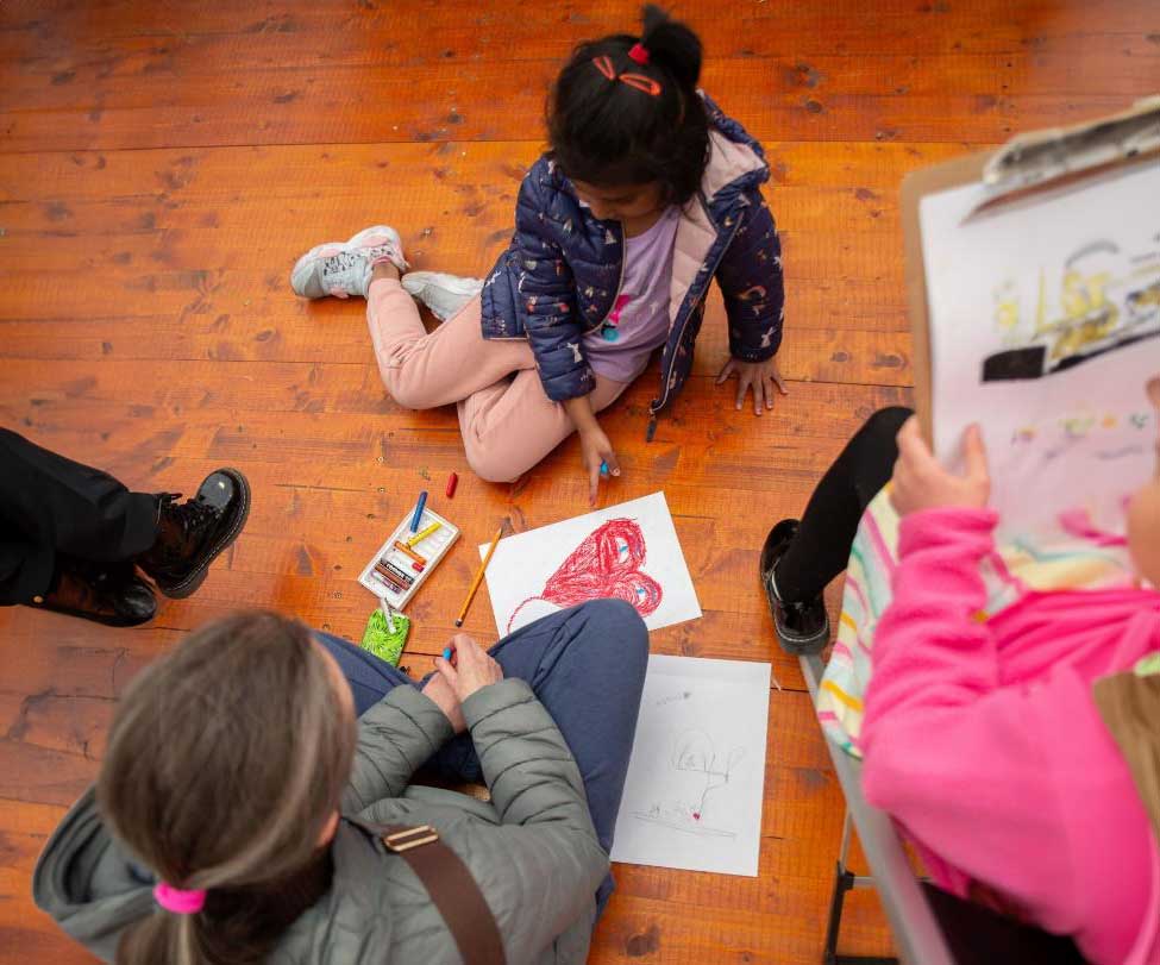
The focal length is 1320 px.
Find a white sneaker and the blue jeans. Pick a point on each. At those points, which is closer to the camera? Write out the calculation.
White sneaker: at (346, 264), depth ≈ 199.3 cm
Blue jeans: at (563, 683), depth ≈ 154.9 cm
Compare the depths: 154.9 < 199.3
Answer: blue jeans
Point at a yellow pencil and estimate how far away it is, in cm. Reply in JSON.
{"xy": [478, 577], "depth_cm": 178.7}
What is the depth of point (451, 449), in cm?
189.8
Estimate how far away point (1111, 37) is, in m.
1.984
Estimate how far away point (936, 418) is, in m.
1.122
